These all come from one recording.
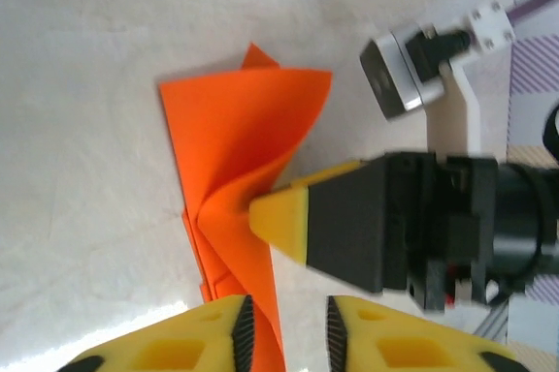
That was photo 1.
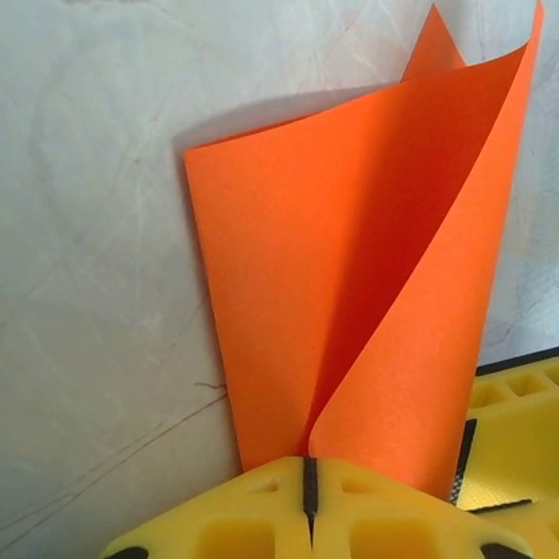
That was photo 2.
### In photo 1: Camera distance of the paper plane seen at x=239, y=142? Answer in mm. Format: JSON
{"estimate_mm": 186}

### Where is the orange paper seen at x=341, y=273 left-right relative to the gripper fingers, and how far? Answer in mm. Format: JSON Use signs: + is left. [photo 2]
{"left_mm": -5}

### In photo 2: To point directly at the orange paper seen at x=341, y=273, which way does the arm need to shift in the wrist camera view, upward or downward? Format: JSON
{"estimate": "up"}

